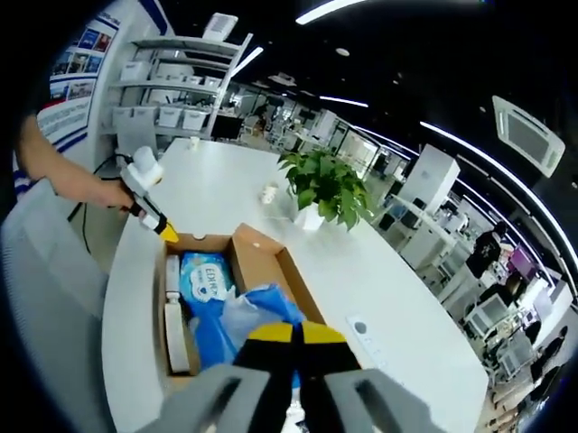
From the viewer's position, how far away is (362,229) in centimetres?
101.7

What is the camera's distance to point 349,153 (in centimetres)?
601.0

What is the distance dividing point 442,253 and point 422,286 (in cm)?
247.5

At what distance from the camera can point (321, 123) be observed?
5.890 metres

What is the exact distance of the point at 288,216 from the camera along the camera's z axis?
31.02 inches

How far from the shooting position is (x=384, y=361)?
1.211ft

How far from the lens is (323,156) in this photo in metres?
0.645

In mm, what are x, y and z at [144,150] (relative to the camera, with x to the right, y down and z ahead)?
(-266, -142, 228)

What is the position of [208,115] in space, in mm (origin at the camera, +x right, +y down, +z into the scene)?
(-1051, -1376, 1770)

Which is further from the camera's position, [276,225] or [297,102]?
[297,102]

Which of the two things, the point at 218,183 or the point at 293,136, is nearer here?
the point at 218,183

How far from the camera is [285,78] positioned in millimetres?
4433

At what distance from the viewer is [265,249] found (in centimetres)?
49.2

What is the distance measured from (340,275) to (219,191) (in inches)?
22.46

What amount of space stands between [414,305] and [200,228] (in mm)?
825

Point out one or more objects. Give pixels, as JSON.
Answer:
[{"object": "square ceiling vent", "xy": [526, 133]}, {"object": "crumpled blue plastic pack", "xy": [262, 307]}]

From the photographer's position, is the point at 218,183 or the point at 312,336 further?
the point at 218,183

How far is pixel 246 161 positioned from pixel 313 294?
105.4 cm
